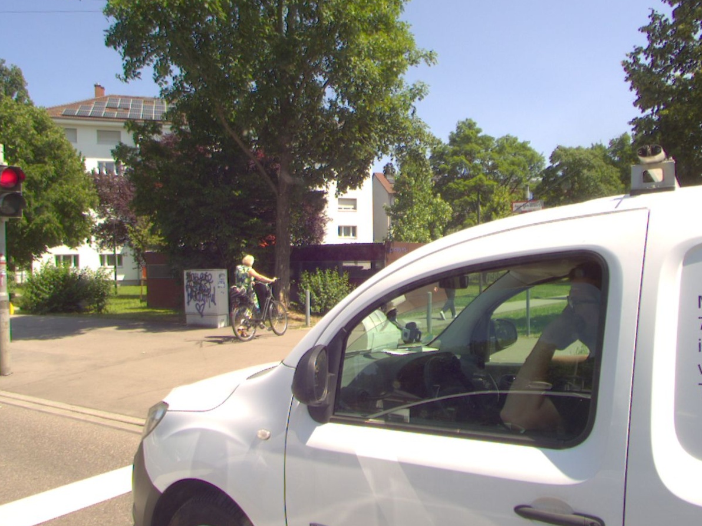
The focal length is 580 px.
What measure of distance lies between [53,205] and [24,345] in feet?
65.5

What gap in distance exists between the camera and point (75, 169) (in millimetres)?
31048

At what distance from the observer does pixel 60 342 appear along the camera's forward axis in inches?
463

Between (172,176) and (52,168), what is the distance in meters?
17.1

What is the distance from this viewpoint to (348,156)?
16.5m

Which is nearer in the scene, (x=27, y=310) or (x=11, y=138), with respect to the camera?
(x=27, y=310)

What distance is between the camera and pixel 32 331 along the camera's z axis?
13.7 meters

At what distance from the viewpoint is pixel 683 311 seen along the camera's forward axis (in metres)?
1.52

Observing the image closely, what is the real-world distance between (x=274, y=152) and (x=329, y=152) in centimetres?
258

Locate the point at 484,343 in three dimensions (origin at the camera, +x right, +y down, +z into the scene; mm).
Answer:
(775, 449, 3358)

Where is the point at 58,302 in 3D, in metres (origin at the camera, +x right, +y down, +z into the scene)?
(-9.91, 1.29, 19.52)

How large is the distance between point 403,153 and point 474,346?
16.0 metres

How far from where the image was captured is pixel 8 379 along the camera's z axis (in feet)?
27.3

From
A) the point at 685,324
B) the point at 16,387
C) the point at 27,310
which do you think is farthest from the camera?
the point at 27,310

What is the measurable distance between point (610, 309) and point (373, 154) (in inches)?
581

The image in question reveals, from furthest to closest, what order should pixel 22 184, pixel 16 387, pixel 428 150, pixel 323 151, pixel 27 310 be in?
pixel 27 310 → pixel 428 150 → pixel 323 151 → pixel 22 184 → pixel 16 387

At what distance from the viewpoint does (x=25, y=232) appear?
2939 cm

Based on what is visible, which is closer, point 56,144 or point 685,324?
point 685,324

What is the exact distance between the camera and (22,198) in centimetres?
859

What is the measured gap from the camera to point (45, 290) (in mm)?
19462

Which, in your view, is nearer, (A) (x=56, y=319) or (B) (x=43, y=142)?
(A) (x=56, y=319)

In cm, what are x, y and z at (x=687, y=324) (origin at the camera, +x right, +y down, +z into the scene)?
(86, 15, 148)

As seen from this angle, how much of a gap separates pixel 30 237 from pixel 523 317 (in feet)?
107
